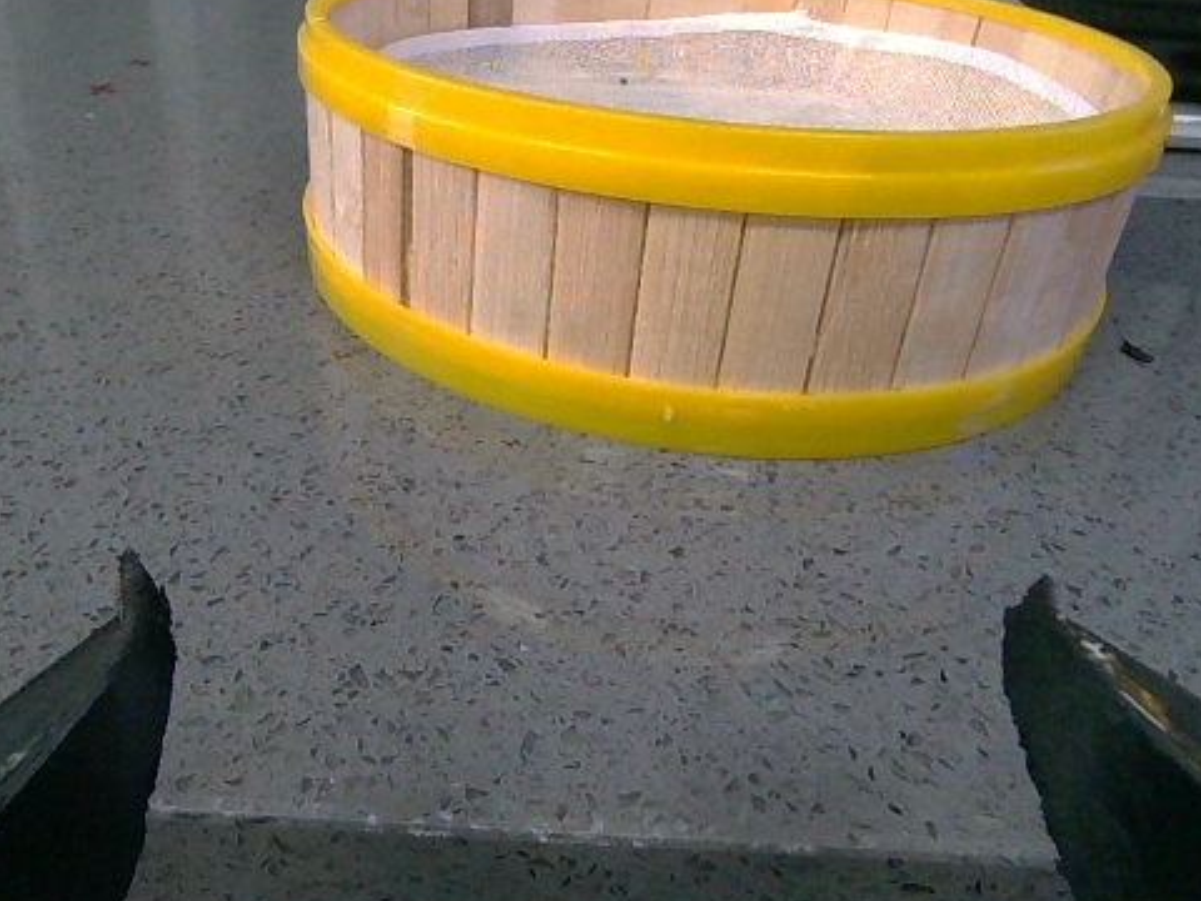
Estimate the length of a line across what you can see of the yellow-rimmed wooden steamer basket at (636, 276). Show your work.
Actual size ≈ 18.4 cm
Edges: (310, 164), (1114, 245)
Apparent size = √((1114 − 310)² + (245 − 164)²) = 808 px
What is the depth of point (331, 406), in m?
0.222
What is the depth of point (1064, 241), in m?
0.203
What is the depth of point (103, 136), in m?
0.379
